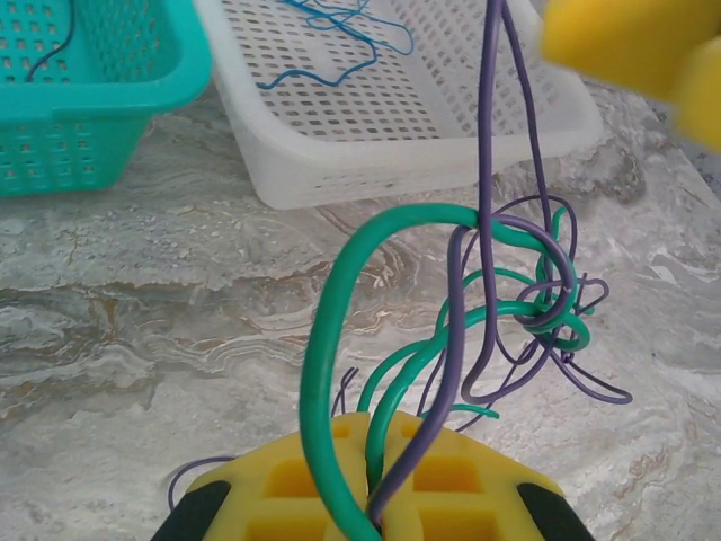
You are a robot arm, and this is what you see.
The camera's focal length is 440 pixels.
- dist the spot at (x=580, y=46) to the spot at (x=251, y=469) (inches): 5.5
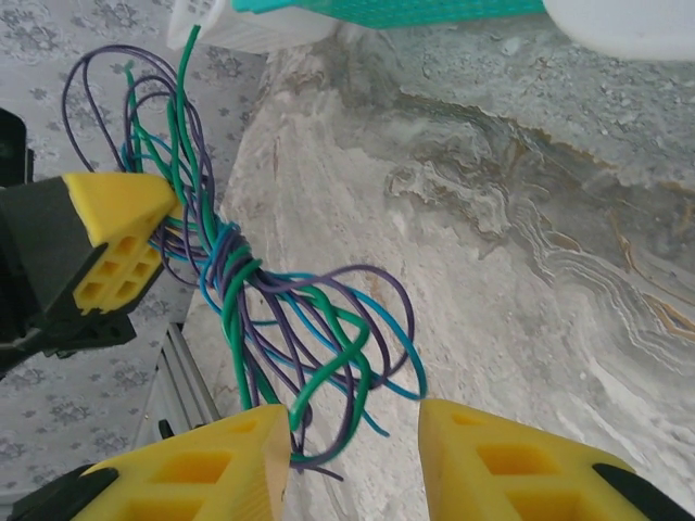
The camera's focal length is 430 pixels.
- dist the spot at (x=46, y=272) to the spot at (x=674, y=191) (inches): 9.6
